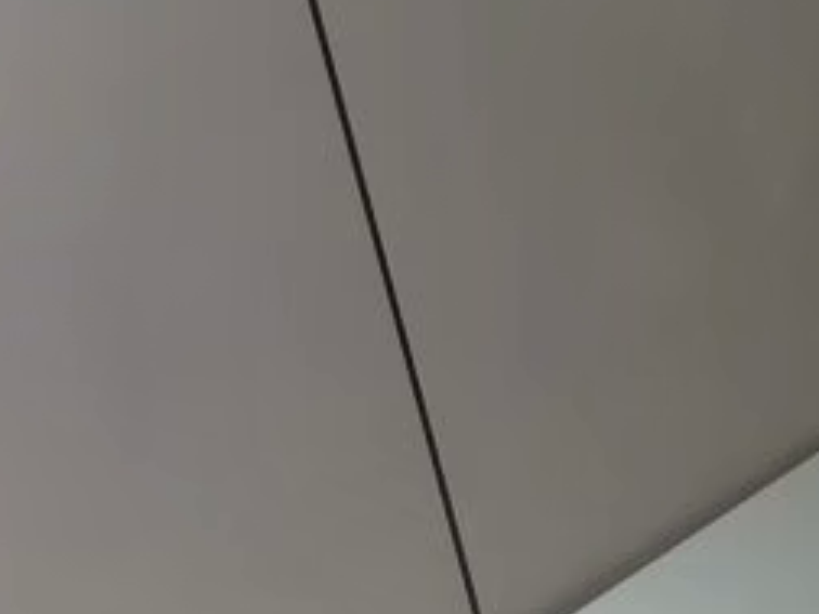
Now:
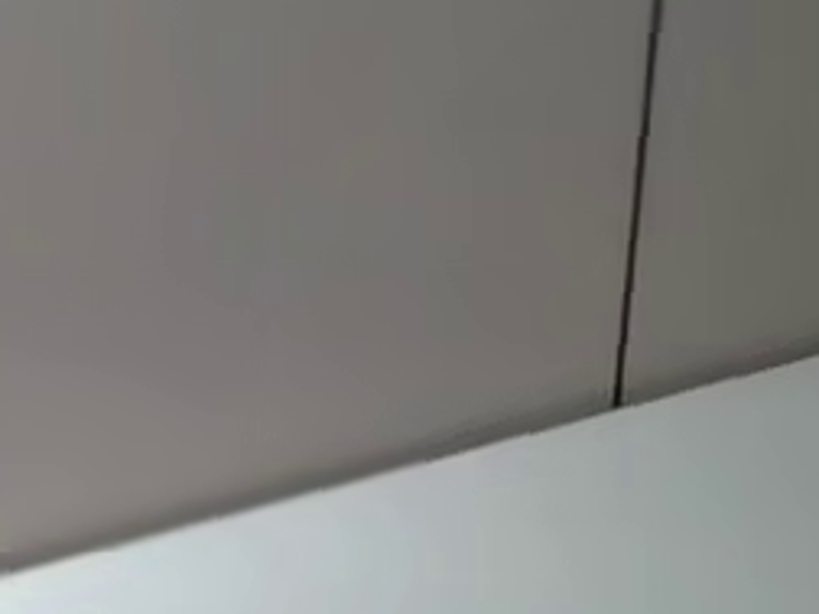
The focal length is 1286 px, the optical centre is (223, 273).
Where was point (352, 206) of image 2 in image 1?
[173, 556]
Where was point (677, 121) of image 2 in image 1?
[448, 390]
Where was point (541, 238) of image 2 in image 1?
[361, 532]
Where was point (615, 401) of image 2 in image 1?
out of view
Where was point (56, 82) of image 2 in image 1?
out of view
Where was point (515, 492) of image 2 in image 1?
out of view
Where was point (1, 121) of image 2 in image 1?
out of view
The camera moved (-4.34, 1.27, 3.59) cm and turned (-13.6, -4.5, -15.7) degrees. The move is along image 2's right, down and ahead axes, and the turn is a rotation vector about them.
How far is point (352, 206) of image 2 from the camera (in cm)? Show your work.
Match in image 1: (173, 556)
Lens distortion: small
Without the rotation = (173, 556) rotated by (13.6, 4.5, 15.7) degrees = (241, 240)
Parallax in x = 241 - 352 = -111 px
Pixels from centre = 241 - 223 = 18 px
Depth = (focal length * move right - pixels from centre * move ahead) / parallax = (1286 * (-4.34) - 18 * 3.59) / (-111) = (-5581.24 - 64.62) / (-111) = -5645.86 / (-111) = 50.9 cm
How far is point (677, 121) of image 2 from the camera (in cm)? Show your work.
Match in image 1: (448, 390)
Lens distortion: small
Without the rotation = (448, 390) rotated by (13.6, 4.5, 15.7) degrees = (554, 158)
Parallax in x = 554 - 677 = -123 px
Pixels from centre = 554 - 223 = 331 px
Depth = (focal length * move right - pixels from centre * move ahead) / parallax = (1286 * (-4.34) - 331 * 3.59) / (-123) = (-5581.24 - 1188.29) / (-123) = -6769.53 / (-123) = 55.0 cm
